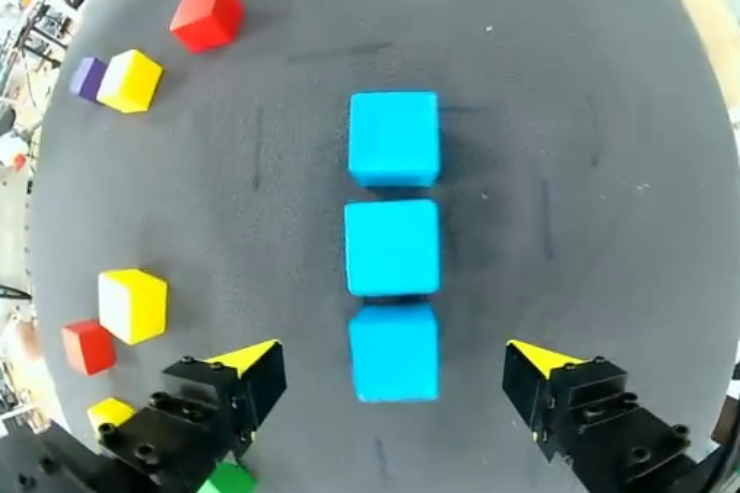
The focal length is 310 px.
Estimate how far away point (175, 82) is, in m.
0.131
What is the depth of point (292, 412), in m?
0.131
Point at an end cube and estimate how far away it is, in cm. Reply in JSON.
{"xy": [393, 355], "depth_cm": 10.1}
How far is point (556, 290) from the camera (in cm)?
13.0
